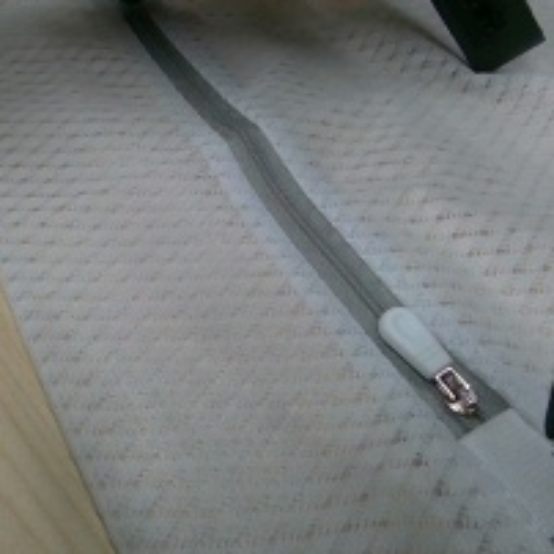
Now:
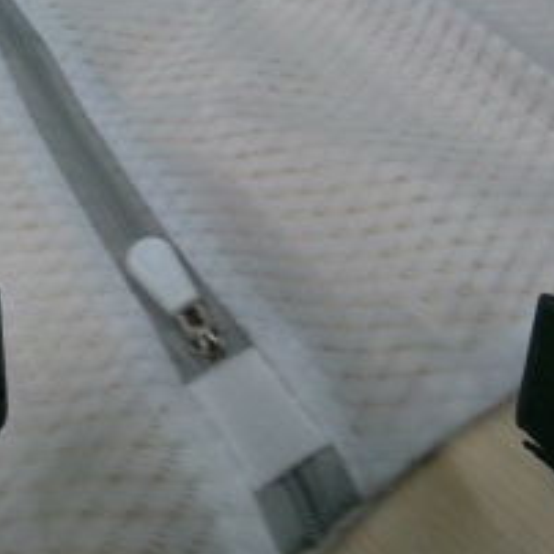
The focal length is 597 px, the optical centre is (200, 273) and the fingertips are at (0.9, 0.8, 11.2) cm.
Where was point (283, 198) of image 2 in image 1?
[501, 276]
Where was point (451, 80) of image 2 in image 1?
out of view
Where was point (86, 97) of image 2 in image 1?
[302, 178]
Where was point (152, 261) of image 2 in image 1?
[406, 330]
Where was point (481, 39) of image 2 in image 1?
out of view
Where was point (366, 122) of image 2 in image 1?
out of view
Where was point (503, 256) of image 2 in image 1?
out of view
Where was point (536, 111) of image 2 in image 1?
out of view
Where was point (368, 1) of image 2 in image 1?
[532, 108]
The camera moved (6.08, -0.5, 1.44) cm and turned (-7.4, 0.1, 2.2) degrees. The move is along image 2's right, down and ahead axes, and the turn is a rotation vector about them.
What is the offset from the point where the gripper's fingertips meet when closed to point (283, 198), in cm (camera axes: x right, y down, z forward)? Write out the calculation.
Same point in image 1: (501, 276)
Lens distortion: small
With the camera's turn undone = (501, 276) rotated by (7.4, -0.1, -2.2) degrees = (501, 187)
Disparity in x = 501 - 283 = 218 px
Pixels from centre = 501 - 200 = 301 px
Depth = (focal length · move right - pixels from centre · move ahead) / disparity = (597 · 6.08 - 301 · 1.44) / 218 = (3629.76 - 433.44) / 218 = 3196.32 / 218 = 14.7 cm
Right of the camera = (x - centre x) · depth / focal length = (283 - 200) · 14.7 / 597 = 2.0 cm
Down from the camera = (y - centre y) · depth / focal length = (198 - 273) · 14.7 / 597 = -1.8 cm
From the fingertips = (right, down, depth) - fingertips = (2.0, -1.8, 14.7) - (0.9, 0.8, 11.2) = (1.1, -2.6, 3.5) cm
Between the fingers? no
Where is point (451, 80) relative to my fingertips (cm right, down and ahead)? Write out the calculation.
Same point in image 1: out of view, so can't triangulate
Depth ≈ 16.4 cm
Right of the camera = (x - centre x) · depth / focal length = (451 - 200) · 16.4 / 597 = 6.9 cm
Down from the camera = (y - centre y) · depth / focal length = (80 - 273) · 16.4 / 597 = -5.3 cm
From the fingertips = (right, down, depth) - fingertips = (6.9, -5.3, 16.4) - (0.9, 0.8, 11.2) = (6.0, -6.1, 5.2) cm
Between the fingers? no
